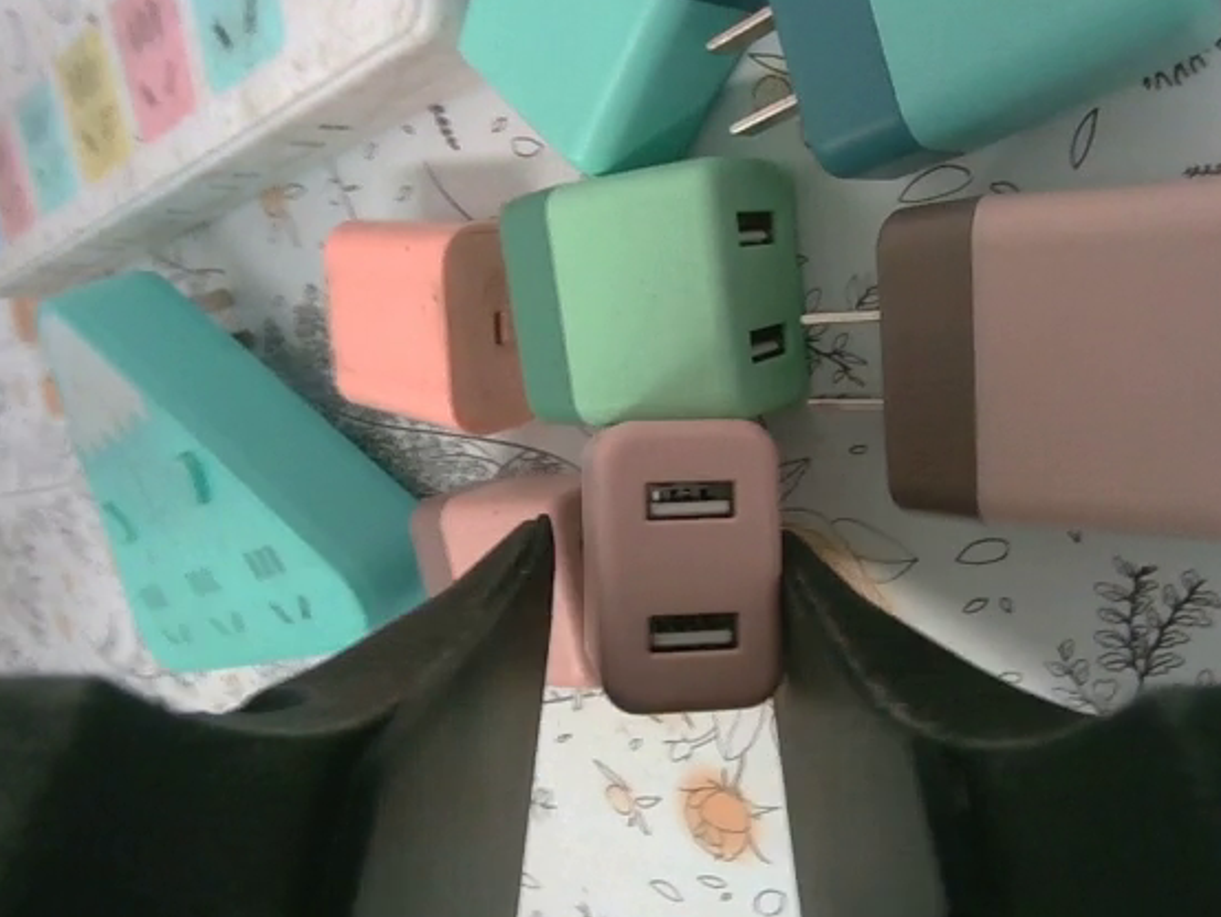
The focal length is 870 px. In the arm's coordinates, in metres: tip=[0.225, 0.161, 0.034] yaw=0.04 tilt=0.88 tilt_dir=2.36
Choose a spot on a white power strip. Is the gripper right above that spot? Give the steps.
White power strip: pixel (161, 62)
Where the gripper would land: (657, 546)
Error right in the image ≈ -0.142 m
Error up in the image ≈ 0.090 m
Image right, in the arm's axes = (cos(yaw), sin(yaw)) = (cos(0.04), sin(0.04)) = (0.999, 0.040)
Image up, in the arm's axes = (-sin(yaw), cos(yaw)) = (-0.040, 0.999)
Move = error right × image right + error up × image up = -0.142 × (0.999, 0.040) + 0.090 × (-0.040, 0.999) = (-0.145, 0.084) m
New position = tip + move = (0.225, 0.161) + (-0.145, 0.084) = (0.080, 0.245) m
Length of the move = √((-0.145)² + 0.084²) = 0.168 m
Lined up (within 0.02 m)? 0.168 ≥ 0.02, so no
